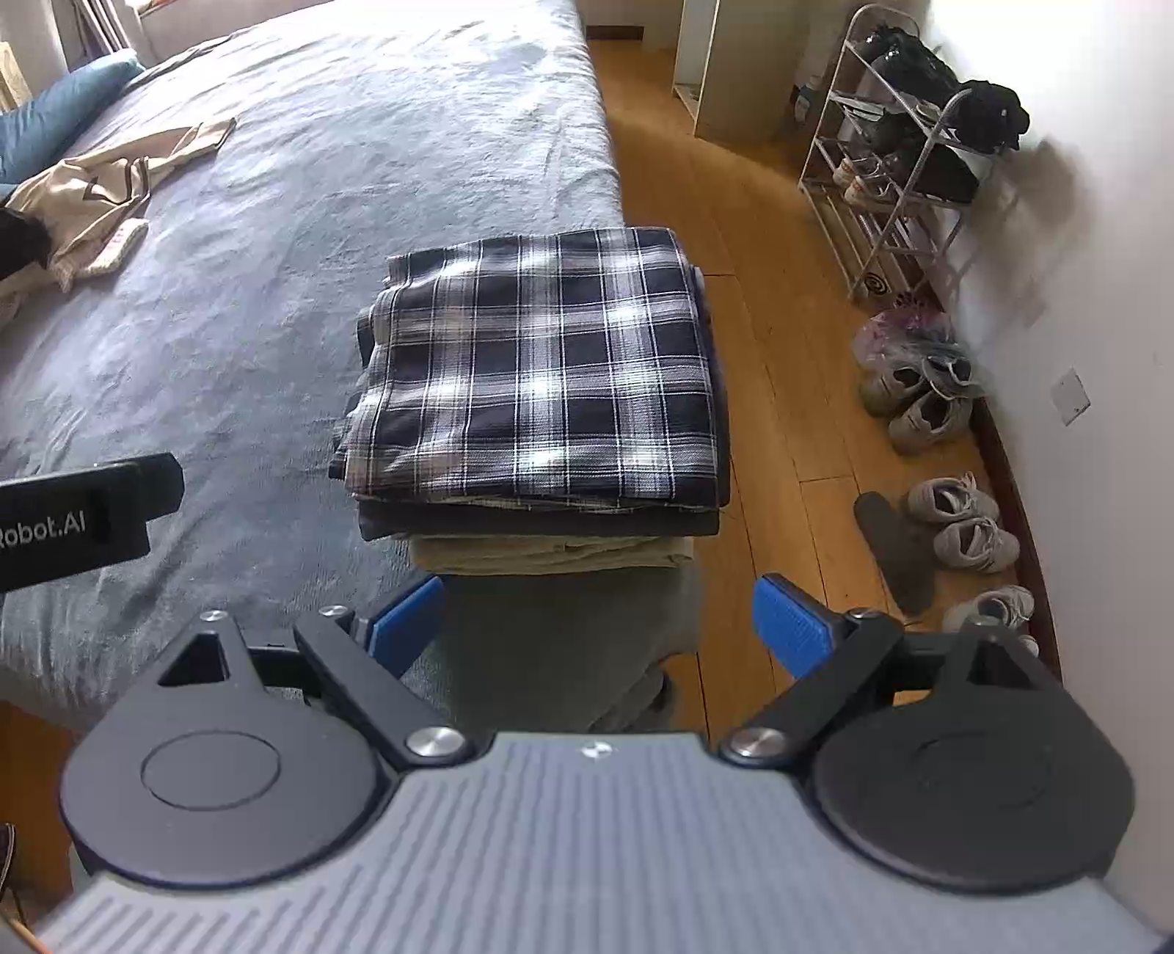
narrower than 60 cm, the plaid garment near (x=536, y=369)? Yes or no?
yes

which is deeper the grey blanket near (x=393, y=127) or the plaid garment near (x=536, y=369)
the grey blanket

If you measured straight from the grey blanket near (x=393, y=127) to the plaid garment near (x=536, y=369) with a ruler, what would you get?
57.1 cm

